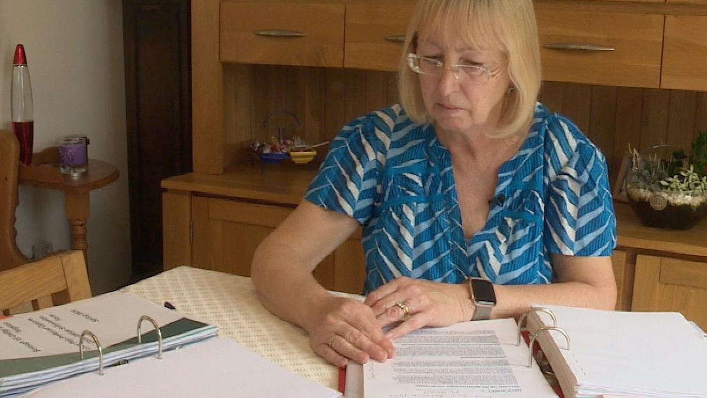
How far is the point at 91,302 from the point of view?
1318 millimetres

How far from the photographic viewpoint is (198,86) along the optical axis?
107 inches

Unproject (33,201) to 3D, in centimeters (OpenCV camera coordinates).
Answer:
(-99, 1, 281)

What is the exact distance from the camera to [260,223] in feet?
8.55

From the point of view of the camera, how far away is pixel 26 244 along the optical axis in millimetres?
2809

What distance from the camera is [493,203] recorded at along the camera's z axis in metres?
1.62

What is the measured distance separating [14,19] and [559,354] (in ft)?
7.01

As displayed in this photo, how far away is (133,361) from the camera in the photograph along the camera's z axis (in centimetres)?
113

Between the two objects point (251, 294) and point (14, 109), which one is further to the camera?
point (14, 109)

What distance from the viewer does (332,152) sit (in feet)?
5.68

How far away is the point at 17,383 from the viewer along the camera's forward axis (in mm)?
1037

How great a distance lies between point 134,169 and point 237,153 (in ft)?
1.28

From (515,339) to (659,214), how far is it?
113 cm

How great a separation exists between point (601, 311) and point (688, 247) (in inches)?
36.2

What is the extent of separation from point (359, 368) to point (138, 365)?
275 mm

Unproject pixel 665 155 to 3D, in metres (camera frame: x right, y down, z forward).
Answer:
(0.87, -0.12, 2.55)

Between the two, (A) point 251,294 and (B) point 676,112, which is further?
(B) point 676,112

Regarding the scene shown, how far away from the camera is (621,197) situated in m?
2.53

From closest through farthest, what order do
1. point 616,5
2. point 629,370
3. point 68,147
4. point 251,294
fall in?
1. point 629,370
2. point 251,294
3. point 616,5
4. point 68,147

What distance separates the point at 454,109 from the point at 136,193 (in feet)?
5.76

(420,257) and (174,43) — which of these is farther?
(174,43)

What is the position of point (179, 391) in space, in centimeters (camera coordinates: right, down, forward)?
(-20, 22, 104)

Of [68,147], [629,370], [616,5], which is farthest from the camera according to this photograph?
[68,147]
